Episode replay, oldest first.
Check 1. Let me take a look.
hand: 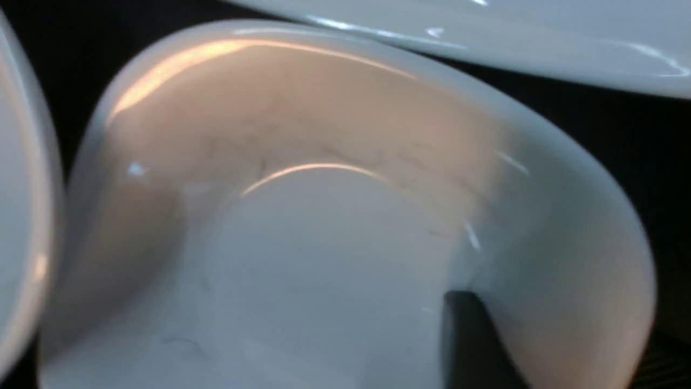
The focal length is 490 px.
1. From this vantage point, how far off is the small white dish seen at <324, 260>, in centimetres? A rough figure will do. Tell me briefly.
12 centimeters from the camera.
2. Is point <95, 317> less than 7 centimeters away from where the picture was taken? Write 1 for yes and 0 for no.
0
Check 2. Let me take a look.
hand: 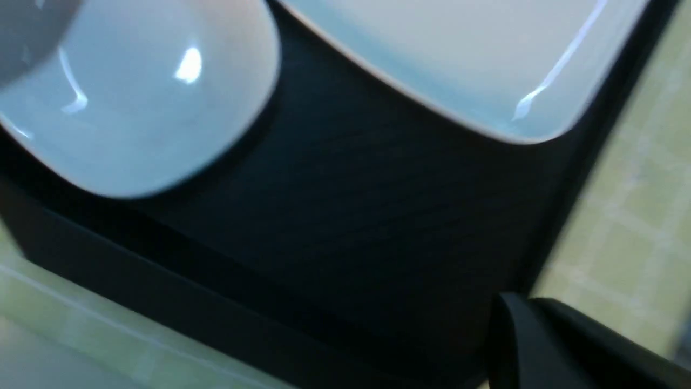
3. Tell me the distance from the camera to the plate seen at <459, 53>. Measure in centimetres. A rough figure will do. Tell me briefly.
Around 25 centimeters.
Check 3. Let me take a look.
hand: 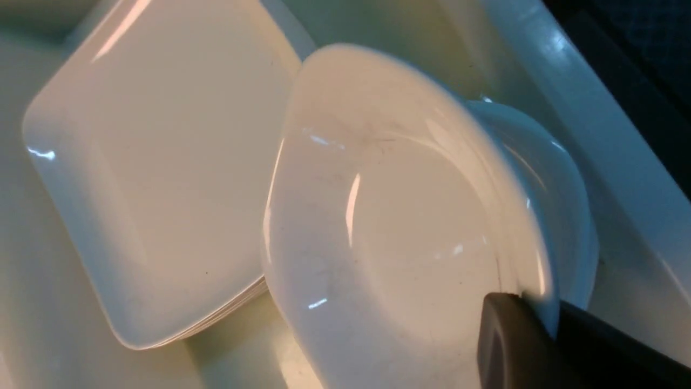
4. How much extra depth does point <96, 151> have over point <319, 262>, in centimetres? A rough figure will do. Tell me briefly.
About 20 centimeters further away.
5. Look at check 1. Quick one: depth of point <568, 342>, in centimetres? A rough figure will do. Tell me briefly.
Close to 11 centimeters.
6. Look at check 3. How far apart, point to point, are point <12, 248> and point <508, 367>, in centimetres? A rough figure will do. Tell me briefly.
Roughly 38 centimeters in a straight line.
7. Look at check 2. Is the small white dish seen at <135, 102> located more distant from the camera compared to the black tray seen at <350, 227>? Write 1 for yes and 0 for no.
0
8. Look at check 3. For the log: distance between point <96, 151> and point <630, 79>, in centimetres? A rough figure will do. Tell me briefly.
~37 centimeters
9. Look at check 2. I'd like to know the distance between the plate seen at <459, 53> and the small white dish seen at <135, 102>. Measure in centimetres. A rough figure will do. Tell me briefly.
16 centimeters or so.
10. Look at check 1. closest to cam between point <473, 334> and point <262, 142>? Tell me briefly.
Closer: point <473, 334>
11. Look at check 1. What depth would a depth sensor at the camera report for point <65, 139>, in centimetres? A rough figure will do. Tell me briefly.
13 centimeters from the camera.
